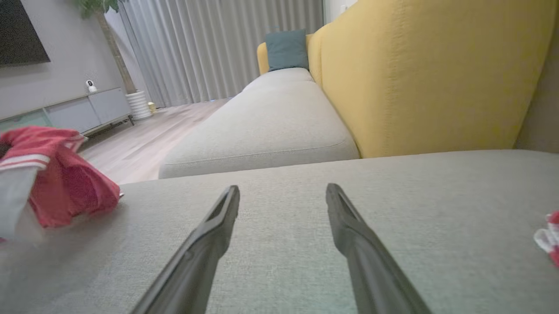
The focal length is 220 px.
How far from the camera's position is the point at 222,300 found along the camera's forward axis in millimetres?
169

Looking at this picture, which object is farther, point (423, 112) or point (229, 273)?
point (423, 112)

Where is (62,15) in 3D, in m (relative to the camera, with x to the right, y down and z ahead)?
(-2.443, -1.792, 2.237)

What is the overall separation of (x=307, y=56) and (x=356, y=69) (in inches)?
84.33

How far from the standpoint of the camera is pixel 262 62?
8.486 feet

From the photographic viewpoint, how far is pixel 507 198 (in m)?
0.225

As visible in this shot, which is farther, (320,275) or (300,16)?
(300,16)

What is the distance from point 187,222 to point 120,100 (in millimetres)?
3130

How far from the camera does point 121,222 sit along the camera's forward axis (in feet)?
0.941

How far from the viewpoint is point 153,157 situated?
1618 millimetres

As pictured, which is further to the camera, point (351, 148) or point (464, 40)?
point (351, 148)

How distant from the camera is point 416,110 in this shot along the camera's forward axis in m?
0.415

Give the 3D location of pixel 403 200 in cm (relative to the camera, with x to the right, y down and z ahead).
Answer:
(14.0, 3.0, 24.2)

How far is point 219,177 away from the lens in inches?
14.81

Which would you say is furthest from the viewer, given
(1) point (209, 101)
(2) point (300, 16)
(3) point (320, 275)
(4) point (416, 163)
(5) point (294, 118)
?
(1) point (209, 101)

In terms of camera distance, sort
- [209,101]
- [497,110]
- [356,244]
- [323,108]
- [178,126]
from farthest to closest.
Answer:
[209,101], [178,126], [323,108], [497,110], [356,244]

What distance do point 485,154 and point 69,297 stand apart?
57.3cm

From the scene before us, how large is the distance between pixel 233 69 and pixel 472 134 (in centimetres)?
355.3

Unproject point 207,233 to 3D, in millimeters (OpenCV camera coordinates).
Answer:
(-26, 21, 78)

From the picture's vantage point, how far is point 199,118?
2524 millimetres

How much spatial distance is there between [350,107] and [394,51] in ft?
0.834

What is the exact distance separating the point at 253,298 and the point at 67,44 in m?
3.559

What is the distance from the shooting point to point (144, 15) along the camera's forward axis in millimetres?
3101
